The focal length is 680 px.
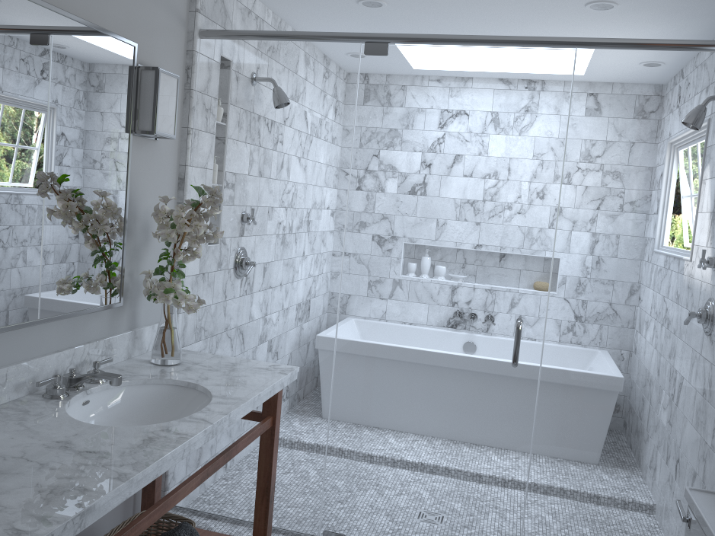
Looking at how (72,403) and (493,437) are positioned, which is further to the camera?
(493,437)

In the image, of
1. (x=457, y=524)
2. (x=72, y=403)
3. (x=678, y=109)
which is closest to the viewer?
(x=72, y=403)

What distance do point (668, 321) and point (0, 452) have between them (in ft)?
17.5

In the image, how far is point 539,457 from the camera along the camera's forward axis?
548 centimetres

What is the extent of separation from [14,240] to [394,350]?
416 cm

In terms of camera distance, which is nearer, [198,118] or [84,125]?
[84,125]

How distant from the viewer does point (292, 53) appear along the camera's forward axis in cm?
717

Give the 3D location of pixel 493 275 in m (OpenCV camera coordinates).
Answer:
(1.36, 0.08, 6.75)

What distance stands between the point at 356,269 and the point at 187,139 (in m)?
4.21

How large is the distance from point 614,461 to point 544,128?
3474 millimetres

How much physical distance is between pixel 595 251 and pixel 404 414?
8.51 ft

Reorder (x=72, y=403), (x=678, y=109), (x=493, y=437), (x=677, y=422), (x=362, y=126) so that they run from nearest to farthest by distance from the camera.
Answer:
(x=72, y=403) < (x=677, y=422) < (x=493, y=437) < (x=678, y=109) < (x=362, y=126)

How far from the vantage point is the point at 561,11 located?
321 centimetres

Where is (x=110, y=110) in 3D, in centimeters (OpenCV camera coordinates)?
(-86, -55, 235)

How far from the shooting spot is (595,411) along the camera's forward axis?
5601 mm

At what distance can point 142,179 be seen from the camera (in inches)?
104

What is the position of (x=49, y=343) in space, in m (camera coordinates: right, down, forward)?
(-1.01, 0.25, 2.21)

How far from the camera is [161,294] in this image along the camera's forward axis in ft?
8.28

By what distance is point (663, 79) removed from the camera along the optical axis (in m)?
7.22

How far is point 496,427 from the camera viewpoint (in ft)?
18.2

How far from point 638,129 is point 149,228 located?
19.7 feet

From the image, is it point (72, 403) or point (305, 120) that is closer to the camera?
point (72, 403)

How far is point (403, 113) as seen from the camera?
7574 mm
